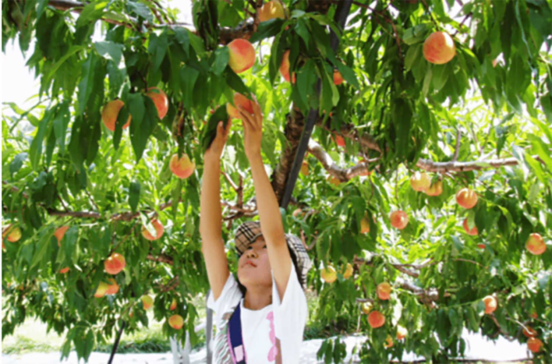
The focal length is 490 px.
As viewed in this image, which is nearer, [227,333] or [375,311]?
[227,333]

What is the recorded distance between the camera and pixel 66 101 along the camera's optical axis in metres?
0.98

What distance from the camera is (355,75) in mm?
1132

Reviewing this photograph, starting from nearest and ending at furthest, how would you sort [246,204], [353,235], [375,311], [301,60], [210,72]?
1. [210,72]
2. [301,60]
3. [353,235]
4. [246,204]
5. [375,311]

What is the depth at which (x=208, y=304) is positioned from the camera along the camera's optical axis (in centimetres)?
157

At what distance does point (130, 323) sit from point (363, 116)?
276 centimetres

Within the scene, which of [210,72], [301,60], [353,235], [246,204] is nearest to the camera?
[210,72]

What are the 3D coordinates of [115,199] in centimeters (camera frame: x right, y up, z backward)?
(-89, -10, -272)

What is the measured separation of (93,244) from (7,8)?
1.37m

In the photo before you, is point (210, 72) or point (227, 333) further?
point (227, 333)

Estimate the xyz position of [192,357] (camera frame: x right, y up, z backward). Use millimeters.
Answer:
(-1608, -3380, -9445)

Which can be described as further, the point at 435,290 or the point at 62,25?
the point at 435,290

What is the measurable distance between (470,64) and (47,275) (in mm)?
2767

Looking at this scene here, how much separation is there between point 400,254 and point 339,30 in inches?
127

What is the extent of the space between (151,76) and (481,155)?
2084 millimetres

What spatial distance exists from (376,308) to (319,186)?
1144 mm

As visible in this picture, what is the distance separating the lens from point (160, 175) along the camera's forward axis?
2164mm

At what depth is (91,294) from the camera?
300 cm

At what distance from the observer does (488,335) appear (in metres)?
4.48

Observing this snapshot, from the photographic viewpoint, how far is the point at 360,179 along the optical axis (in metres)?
2.53

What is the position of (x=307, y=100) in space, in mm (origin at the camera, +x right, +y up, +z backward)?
(75, 193, -1165)

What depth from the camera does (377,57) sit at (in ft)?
5.67

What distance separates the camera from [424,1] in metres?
1.43
